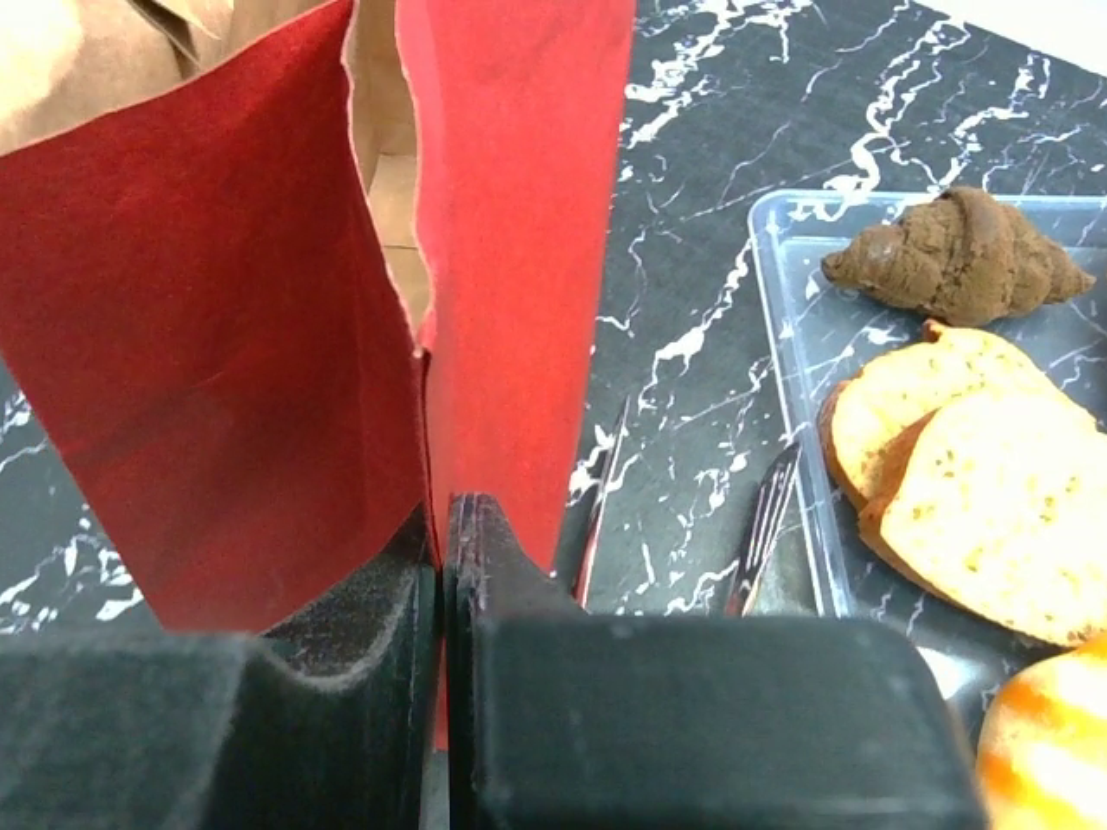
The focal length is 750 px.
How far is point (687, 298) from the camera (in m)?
0.392
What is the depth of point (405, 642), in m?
0.089
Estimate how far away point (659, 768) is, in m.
0.030
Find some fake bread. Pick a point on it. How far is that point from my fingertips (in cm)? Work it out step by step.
Where the fingertips would meet: pixel (450, 509), depth ≈ 14.9 cm
Fake bread: pixel (1017, 519), depth ≈ 27.9 cm
Forward = object depth - fingertip depth = 27.9 - 14.9 = 13.0 cm
Right of the fingertips ≈ 20.6 cm
Down from the fingertips ≈ 1.9 cm
Distance = √(forward² + right² + down²) = √(13.0² + 20.6² + 1.9²) = 24.4 cm
